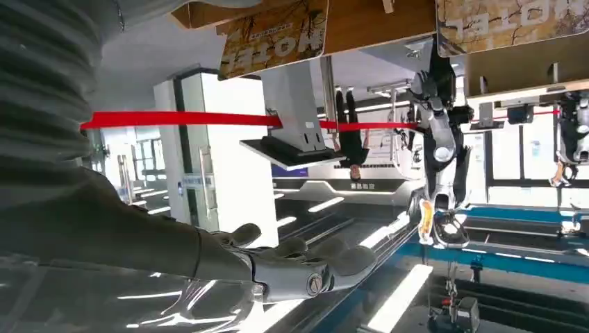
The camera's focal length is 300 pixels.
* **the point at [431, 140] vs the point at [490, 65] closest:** point at [431, 140]
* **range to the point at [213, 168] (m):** 3.30
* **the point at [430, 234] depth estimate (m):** 1.98
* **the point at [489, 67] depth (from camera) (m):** 2.15
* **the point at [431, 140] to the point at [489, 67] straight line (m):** 0.94
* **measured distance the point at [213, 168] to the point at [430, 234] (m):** 2.27
